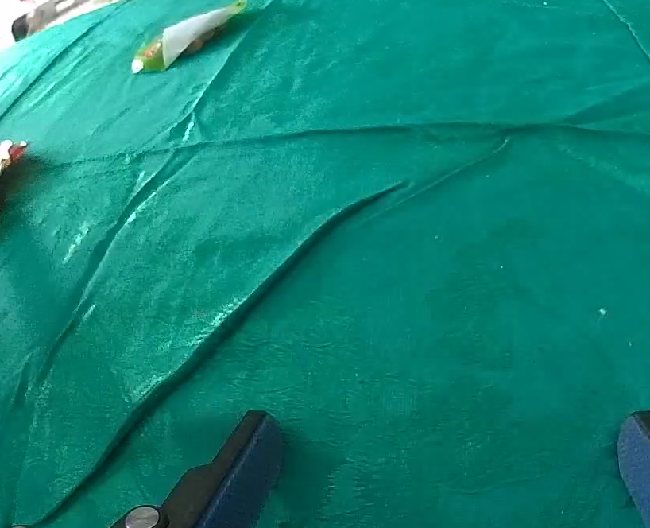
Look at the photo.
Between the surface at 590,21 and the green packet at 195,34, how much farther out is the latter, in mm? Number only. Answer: 49
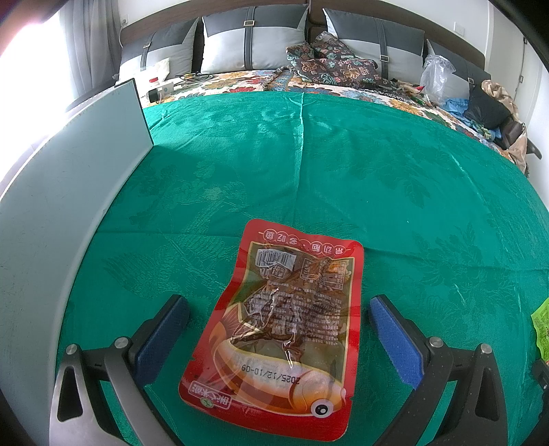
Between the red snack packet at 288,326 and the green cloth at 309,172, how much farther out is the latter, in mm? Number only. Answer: 83
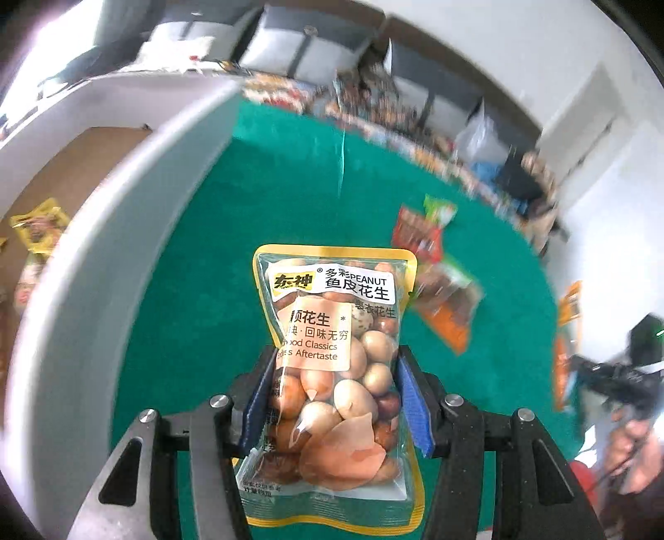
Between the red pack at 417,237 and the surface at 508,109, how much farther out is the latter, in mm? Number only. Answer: 670
